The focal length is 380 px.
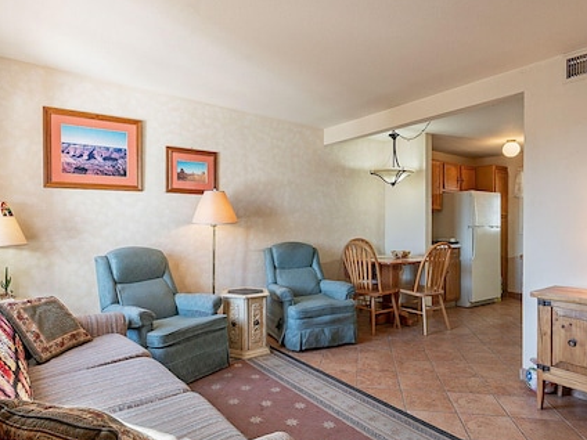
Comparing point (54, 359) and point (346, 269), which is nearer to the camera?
point (54, 359)

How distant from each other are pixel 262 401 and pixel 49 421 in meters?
1.84

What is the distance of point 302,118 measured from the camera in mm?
4304

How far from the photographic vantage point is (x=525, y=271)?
2840 mm

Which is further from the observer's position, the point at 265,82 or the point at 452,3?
the point at 265,82

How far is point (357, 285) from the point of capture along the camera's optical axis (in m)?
4.36

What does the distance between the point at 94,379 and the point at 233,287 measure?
224cm

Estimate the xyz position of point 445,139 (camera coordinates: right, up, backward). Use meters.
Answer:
(2.15, 1.15, -5.35)

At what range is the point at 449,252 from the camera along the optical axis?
13.5ft

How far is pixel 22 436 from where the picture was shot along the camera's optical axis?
0.84 m

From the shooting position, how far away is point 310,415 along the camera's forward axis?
2314mm

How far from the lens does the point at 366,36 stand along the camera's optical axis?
7.89 ft

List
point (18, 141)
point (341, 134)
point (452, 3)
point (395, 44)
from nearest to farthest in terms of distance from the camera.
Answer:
point (452, 3) → point (395, 44) → point (18, 141) → point (341, 134)

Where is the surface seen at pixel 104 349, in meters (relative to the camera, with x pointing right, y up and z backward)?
(-1.09, -0.75, -2.21)

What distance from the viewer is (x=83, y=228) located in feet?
10.6

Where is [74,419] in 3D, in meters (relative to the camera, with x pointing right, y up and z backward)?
(-0.50, -0.46, -0.87)

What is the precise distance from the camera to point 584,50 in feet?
8.19

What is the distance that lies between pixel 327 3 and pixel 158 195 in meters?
2.32

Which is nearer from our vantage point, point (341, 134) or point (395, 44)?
point (395, 44)

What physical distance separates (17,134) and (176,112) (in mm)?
1286

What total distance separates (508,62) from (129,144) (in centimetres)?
314

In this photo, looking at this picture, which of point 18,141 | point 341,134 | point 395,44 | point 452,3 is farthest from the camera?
point 341,134

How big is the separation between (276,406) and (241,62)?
7.96ft
